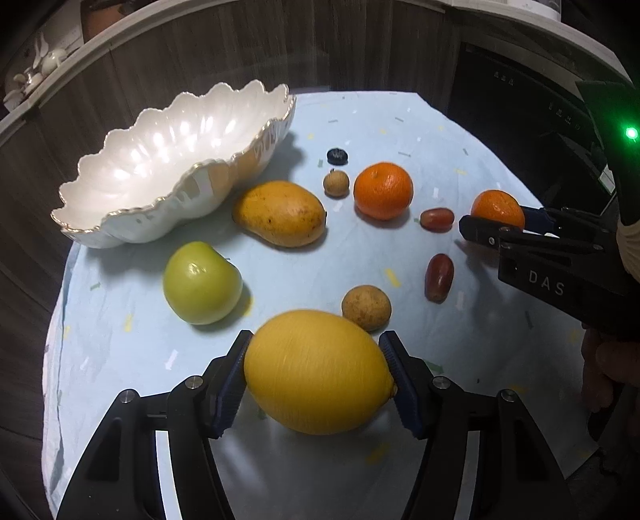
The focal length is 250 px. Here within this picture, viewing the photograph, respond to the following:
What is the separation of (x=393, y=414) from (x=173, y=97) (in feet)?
2.60

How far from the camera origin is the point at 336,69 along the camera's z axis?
515mm

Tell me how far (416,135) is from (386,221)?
0.18 m

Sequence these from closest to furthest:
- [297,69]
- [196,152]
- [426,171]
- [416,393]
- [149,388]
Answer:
[416,393] → [149,388] → [426,171] → [196,152] → [297,69]

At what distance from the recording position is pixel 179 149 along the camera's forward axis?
0.27 metres

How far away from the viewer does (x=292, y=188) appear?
16.6 centimetres

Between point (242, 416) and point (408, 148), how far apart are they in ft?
0.99

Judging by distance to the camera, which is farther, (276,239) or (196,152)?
(196,152)

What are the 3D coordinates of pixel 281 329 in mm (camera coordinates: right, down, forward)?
(-13, 20, 85)

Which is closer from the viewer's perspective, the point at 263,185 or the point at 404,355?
the point at 404,355

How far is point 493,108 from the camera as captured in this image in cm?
42.9

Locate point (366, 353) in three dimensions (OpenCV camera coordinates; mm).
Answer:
(17, 28, 81)

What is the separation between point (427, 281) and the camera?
0.482 ft

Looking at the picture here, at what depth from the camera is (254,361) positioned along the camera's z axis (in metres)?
0.08

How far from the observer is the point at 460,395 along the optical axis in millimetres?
63

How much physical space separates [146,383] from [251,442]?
0.260 ft

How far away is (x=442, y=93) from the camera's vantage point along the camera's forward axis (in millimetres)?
577

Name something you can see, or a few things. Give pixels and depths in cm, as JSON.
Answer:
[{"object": "mango", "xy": [279, 213], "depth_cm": 15.4}, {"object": "pale blue cloth", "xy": [400, 132], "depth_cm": 27.5}, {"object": "dark berry", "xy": [337, 155], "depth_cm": 22.8}, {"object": "big yellow lemon", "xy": [315, 372], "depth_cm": 7.4}, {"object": "green apple", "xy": [201, 282], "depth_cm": 11.8}, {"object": "white scalloped bowl", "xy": [172, 159], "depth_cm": 25.7}]
